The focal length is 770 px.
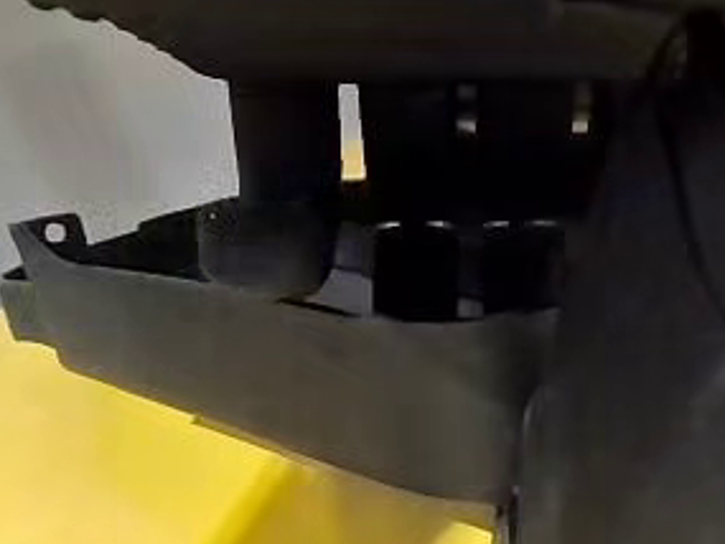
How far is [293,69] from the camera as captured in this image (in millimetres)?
84

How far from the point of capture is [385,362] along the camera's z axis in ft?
0.298

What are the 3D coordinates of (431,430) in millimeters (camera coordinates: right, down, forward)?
(8, 19, 91)

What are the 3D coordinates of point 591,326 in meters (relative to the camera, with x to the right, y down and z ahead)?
(0.021, 0.005, 0.070)

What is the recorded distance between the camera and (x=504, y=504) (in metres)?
0.089

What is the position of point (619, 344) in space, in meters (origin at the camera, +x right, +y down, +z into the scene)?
(0.023, 0.007, 0.066)

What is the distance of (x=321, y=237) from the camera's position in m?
0.096

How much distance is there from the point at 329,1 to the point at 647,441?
0.047m

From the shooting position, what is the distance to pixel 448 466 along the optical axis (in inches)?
3.59

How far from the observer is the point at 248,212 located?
97 mm

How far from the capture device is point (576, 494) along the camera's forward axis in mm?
75

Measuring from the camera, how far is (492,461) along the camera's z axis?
0.289 ft

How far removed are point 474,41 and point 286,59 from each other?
0.069 feet

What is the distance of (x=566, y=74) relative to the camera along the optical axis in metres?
0.073
